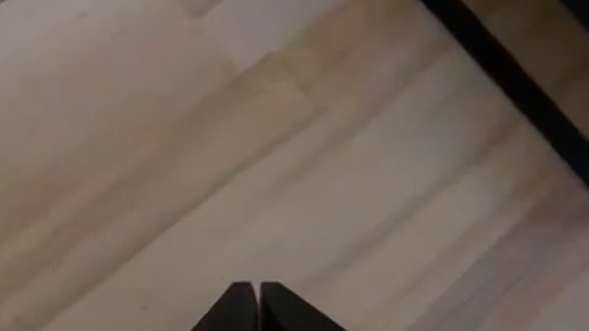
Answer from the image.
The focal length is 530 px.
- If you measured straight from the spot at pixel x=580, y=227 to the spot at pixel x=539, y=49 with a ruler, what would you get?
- 6.3 cm
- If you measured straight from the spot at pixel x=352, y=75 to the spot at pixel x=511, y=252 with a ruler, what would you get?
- 7.6 cm
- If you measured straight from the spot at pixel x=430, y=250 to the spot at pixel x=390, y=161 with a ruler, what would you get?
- 3.0 cm
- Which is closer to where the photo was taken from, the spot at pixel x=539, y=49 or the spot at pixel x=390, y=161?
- the spot at pixel x=390, y=161
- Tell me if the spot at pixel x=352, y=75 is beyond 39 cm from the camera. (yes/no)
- no
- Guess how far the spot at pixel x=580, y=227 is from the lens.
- 18.6 cm
